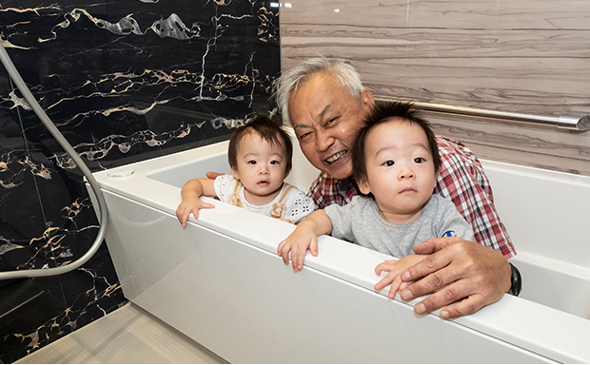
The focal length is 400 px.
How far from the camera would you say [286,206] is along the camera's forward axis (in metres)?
1.28

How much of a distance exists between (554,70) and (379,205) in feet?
2.67

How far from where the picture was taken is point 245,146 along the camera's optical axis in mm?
1214

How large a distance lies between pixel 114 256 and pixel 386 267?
1081 mm

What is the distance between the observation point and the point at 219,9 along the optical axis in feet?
5.40

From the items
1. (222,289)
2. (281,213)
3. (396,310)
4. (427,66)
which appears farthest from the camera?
(427,66)

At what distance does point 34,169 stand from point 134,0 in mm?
644

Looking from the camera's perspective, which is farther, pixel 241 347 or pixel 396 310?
pixel 241 347

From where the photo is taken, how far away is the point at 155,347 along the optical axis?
4.42 ft

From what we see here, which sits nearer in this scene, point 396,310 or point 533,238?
point 396,310

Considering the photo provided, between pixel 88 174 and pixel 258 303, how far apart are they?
661mm

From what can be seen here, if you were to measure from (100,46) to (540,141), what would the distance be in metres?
1.50

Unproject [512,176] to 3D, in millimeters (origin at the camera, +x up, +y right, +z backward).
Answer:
(21, 751, -1378)

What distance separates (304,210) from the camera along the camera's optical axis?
127cm

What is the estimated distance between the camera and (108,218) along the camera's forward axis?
134 centimetres

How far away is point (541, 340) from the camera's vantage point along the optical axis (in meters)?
0.57

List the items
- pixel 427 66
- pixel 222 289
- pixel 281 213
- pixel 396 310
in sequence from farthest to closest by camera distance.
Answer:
1. pixel 427 66
2. pixel 281 213
3. pixel 222 289
4. pixel 396 310

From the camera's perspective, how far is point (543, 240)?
1351mm

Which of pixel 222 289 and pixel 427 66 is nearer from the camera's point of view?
pixel 222 289

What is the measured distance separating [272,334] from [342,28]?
1.32 m

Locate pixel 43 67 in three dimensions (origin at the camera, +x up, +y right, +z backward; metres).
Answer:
(0.34, -0.74, -1.18)

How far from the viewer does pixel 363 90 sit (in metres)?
1.24

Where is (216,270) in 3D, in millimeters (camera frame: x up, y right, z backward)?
(-229, -204, -1039)
